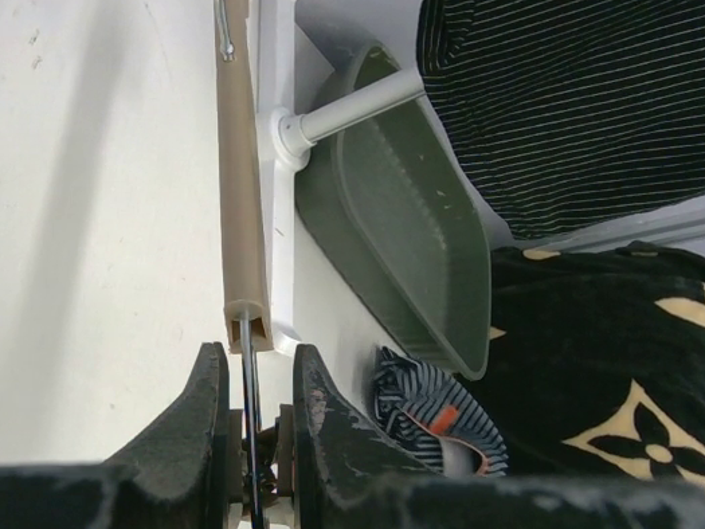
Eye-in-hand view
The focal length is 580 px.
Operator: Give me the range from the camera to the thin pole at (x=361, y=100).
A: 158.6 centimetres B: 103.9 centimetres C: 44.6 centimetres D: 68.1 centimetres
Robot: C
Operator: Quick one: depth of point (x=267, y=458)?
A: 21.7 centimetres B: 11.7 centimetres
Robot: B
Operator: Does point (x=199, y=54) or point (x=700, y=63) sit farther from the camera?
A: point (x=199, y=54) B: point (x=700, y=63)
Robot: A
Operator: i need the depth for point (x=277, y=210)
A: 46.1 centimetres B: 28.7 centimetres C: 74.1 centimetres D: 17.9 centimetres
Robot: A
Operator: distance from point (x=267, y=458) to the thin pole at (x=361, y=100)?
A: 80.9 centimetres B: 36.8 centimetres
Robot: B
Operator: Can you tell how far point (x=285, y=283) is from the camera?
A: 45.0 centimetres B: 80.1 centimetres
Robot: A
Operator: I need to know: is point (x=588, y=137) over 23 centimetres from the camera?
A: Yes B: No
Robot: A
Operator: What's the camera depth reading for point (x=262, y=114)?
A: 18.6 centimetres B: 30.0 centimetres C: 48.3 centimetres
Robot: C
